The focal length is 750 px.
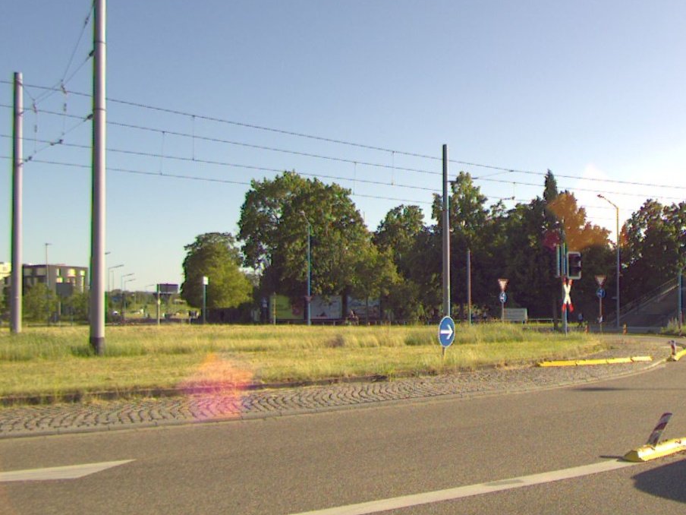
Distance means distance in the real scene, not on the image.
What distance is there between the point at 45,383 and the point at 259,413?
3145 millimetres

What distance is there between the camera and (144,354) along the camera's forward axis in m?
16.6

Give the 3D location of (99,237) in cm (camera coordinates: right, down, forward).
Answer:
(-572, -45, 1887)

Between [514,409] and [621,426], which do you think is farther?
[514,409]

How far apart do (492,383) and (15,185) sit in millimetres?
20036

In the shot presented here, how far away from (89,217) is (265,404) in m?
10.6

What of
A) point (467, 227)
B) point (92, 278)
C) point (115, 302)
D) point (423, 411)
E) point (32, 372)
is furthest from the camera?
point (115, 302)

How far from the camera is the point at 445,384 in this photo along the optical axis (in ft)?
37.7

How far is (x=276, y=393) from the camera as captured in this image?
1038 centimetres

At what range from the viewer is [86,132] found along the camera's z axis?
61.2 ft

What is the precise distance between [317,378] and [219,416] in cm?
310

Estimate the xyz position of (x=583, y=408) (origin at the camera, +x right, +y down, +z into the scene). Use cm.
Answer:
(312, 189, 934)

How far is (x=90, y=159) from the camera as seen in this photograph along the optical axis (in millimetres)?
18737

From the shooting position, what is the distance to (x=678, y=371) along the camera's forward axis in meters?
14.0

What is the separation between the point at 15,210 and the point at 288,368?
17363 mm

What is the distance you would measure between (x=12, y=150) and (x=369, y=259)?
144ft

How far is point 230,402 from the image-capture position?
972 centimetres

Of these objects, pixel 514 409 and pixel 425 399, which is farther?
pixel 425 399

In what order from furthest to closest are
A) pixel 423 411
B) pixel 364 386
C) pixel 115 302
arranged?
pixel 115 302
pixel 364 386
pixel 423 411

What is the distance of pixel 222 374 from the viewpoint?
11534 mm

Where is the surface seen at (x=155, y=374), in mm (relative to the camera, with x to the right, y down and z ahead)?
(-2690, 1651, 11299)

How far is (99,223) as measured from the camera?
18.8 meters
